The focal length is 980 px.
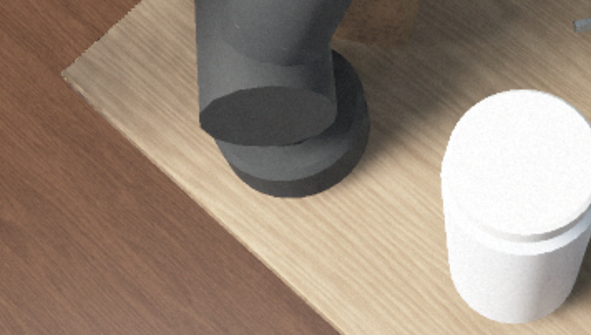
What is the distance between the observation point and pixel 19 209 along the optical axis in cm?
140.9

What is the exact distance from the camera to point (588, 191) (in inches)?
14.45

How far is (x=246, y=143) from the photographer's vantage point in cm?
48.9

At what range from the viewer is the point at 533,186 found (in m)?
0.372
